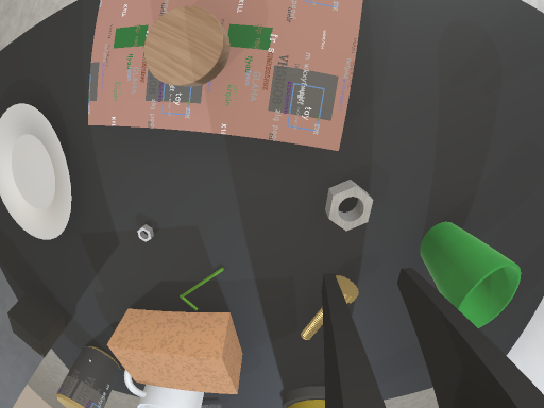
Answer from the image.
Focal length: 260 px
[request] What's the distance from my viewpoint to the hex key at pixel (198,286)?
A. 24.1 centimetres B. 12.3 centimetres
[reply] A
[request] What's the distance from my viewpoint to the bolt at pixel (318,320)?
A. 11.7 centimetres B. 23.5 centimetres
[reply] B
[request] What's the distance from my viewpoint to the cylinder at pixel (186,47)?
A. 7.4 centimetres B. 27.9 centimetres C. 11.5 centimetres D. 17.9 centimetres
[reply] C
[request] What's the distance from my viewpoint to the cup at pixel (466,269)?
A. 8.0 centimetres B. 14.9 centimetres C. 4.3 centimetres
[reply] B
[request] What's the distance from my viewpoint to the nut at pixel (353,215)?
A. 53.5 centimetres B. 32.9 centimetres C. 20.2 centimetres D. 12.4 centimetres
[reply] C
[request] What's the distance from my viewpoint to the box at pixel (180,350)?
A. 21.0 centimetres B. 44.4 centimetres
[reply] A
